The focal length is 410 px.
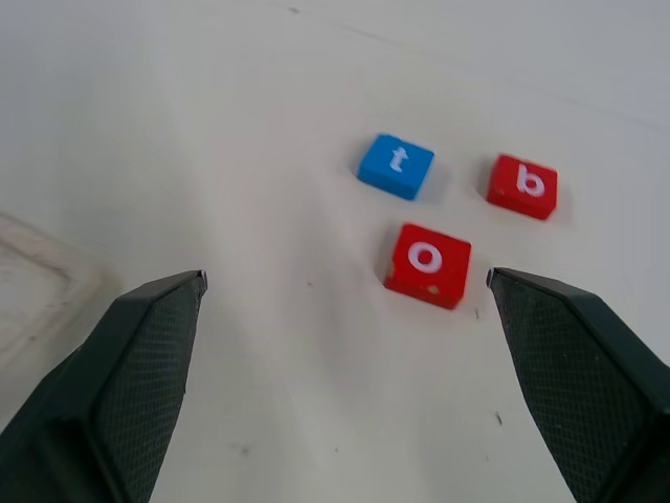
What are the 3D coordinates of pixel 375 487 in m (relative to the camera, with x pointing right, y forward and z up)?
(0.014, 0.123, -0.071)

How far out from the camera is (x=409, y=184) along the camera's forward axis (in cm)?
19.2

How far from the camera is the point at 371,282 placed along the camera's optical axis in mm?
168

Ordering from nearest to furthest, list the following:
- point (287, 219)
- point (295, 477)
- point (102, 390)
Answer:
point (102, 390), point (295, 477), point (287, 219)

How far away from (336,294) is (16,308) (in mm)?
119

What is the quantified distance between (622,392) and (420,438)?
0.267 ft

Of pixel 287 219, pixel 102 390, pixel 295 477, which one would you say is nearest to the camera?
pixel 102 390

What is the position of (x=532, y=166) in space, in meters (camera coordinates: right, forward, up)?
(0.103, 0.208, 0.043)

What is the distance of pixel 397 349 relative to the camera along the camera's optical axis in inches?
5.95

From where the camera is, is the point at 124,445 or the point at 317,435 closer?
the point at 124,445

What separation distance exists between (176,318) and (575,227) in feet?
0.60

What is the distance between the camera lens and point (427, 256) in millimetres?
171

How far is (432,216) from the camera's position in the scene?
0.19 metres

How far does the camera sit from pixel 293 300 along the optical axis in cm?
16.1

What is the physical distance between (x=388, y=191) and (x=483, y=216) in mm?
46

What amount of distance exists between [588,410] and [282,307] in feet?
0.36

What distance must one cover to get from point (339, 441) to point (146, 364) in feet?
0.27

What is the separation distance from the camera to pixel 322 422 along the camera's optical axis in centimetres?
13.5

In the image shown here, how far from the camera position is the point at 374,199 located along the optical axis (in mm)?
194

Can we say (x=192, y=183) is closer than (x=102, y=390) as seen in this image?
No

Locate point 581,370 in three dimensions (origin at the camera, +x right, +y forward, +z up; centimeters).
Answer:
(4.2, 6.8, -2.0)

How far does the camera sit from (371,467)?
12.7cm

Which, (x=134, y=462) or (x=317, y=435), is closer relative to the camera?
(x=134, y=462)
